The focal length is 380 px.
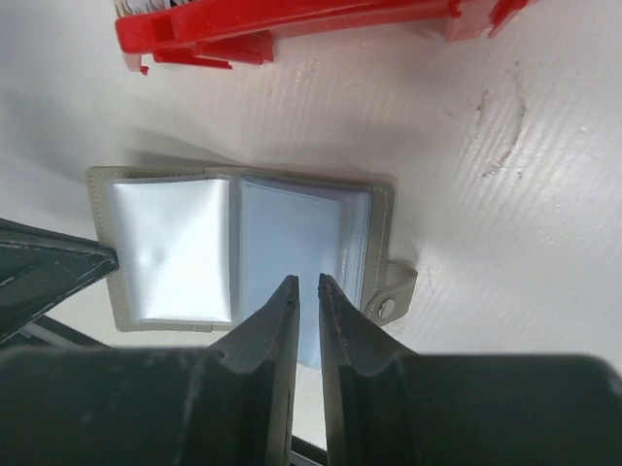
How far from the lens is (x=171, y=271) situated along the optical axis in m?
0.225

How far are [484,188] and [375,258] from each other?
6.2 centimetres

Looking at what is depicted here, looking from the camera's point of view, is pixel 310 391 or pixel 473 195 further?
pixel 310 391

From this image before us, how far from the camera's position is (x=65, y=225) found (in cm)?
25.9

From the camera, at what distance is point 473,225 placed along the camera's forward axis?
0.181m

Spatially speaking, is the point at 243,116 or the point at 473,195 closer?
the point at 473,195

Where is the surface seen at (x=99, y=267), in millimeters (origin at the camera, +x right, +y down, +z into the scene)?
(-117, 20, 210)

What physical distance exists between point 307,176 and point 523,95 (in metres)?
0.102

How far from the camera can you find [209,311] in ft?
0.779

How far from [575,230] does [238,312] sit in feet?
0.604

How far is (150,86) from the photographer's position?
20.9 cm

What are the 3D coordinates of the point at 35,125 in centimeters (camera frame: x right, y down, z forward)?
(-17.3, -6.6, 24.0)

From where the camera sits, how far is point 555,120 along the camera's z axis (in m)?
0.157

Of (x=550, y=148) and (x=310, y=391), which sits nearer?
(x=550, y=148)

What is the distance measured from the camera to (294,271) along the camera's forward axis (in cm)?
21.3

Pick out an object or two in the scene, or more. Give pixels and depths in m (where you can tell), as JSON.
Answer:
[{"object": "table", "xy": [505, 214], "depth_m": 0.175}, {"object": "card holder", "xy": [165, 248], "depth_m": 0.219}, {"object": "bin", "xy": [292, 24]}]

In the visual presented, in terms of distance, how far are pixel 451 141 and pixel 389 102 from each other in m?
0.033

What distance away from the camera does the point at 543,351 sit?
0.191 meters
